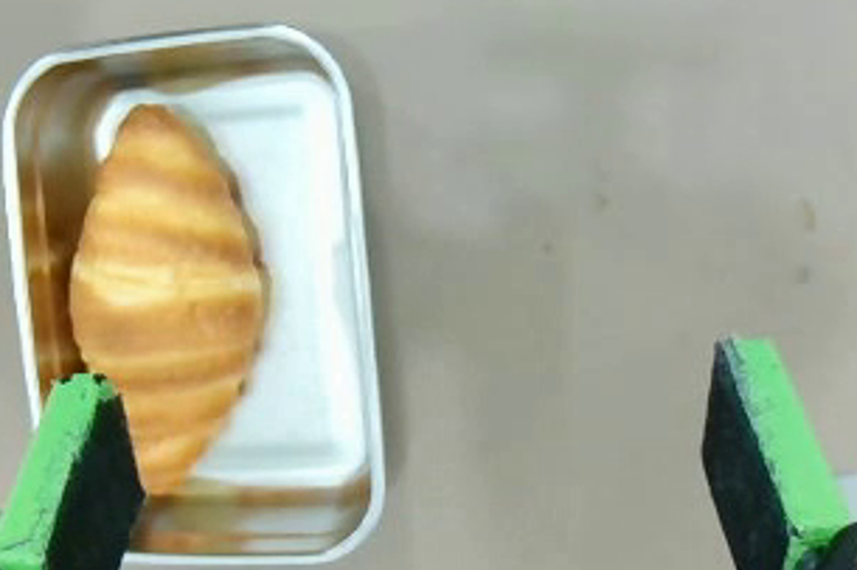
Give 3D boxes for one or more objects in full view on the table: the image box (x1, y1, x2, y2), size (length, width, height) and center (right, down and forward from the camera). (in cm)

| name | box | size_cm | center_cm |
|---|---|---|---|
| silver metal tray | [3, 25, 385, 564] | [19.7, 12.8, 4.5] | [-8.5, 0.9, 37.3] |

